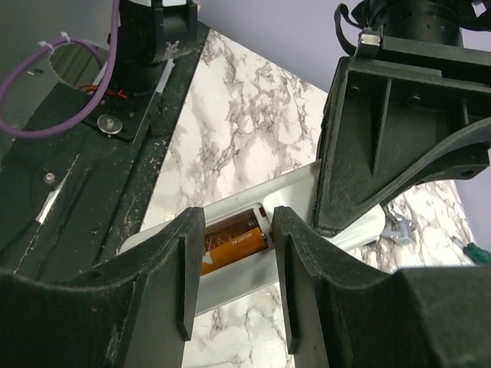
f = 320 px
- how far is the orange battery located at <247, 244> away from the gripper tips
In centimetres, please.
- roughly 1.5 centimetres
